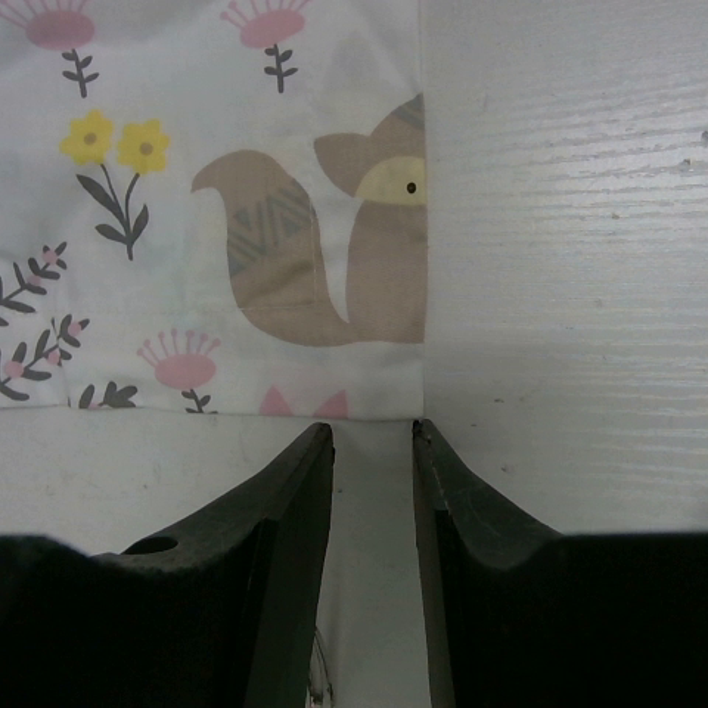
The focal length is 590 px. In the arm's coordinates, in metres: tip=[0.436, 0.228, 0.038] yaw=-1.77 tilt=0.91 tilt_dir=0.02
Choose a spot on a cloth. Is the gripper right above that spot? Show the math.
Cloth: pixel (171, 192)
Where the gripper would land: (372, 433)
Gap right in the picture ~ -0.054 m
Gap up in the picture ~ 0.066 m
Picture right, in the arm's axes = (cos(yaw), sin(yaw)) = (cos(-1.77), sin(-1.77)) = (-0.198, -0.980)
Picture up, in the arm's axes = (-sin(yaw), cos(yaw)) = (0.980, -0.198)
Move = gap right * picture right + gap up * picture up = -0.054 * (-0.198, -0.980) + 0.066 * (0.980, -0.198) = (0.075, 0.040) m
Goal = tip + move = (0.436, 0.228) + (0.075, 0.040) = (0.511, 0.268) m
Distance to move = sqrt(0.075**2 + 0.040**2) = 0.085 m
Lined up (within 0.02 m)? 0.085 >= 0.02, so no
